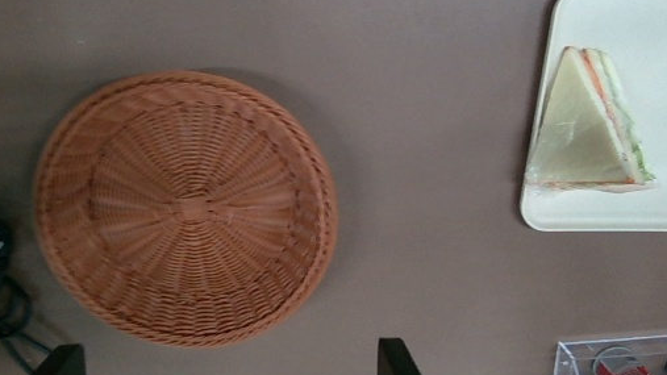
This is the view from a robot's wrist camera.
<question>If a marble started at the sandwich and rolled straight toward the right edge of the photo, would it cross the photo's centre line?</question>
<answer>no</answer>
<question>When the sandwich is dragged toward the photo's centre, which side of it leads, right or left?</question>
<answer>left</answer>
